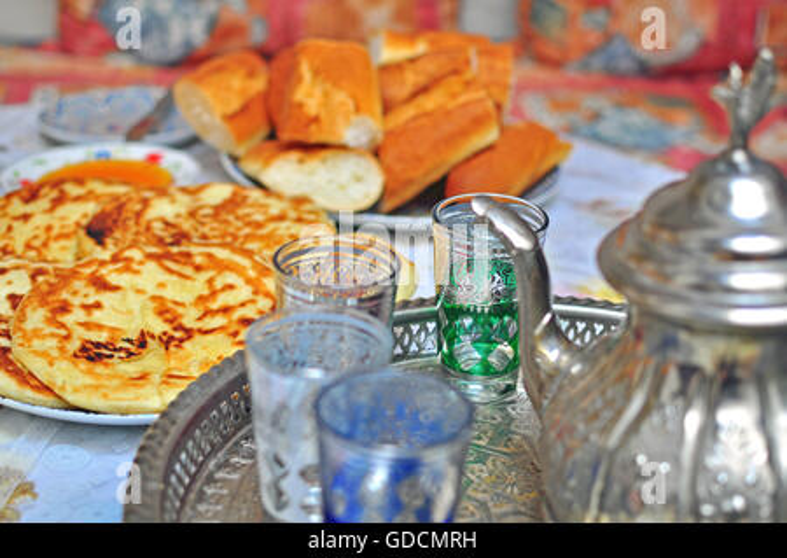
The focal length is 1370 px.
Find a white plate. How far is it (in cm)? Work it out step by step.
Position in the image: (411, 214)
Edge pixels: (226, 172), (551, 200)
Size in pixels = sqrt((551 - 226)^2 + (200 - 172)^2) = 326 px
Actual size: about 24.1 cm
Distance = focal length * actual size / size in pixels = 1370 * 24.1 / 326 = 101.3 cm
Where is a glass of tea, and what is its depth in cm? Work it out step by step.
Position in the image: (478, 296)
Edge pixels: (474, 195), (481, 401)
Size in pixels = sqrt((481 - 474)^2 + (401 - 195)^2) = 206 px
Actual size: about 10.3 cm
Distance = focal length * actual size / size in pixels = 1370 * 10.3 / 206 = 68.5 cm
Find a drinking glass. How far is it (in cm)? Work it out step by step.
Position in the image: (294, 394)
Edge pixels: (270, 515), (326, 308)
Size in pixels = sqrt((326 - 270)^2 + (515 - 308)^2) = 214 px
Actual size: about 8.8 cm
Distance = focal length * actual size / size in pixels = 1370 * 8.8 / 214 = 56.3 cm
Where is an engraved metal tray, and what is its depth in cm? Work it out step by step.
Position in the image: (226, 448)
Edge pixels: (135, 469), (621, 322)
Size in pixels = sqrt((621 - 135)^2 + (469 - 322)^2) = 508 px
Actual size: about 22.9 cm
Distance = focal length * actual size / size in pixels = 1370 * 22.9 / 508 = 61.8 cm
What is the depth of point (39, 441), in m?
0.71
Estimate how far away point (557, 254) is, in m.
0.98
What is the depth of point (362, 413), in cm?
54.4
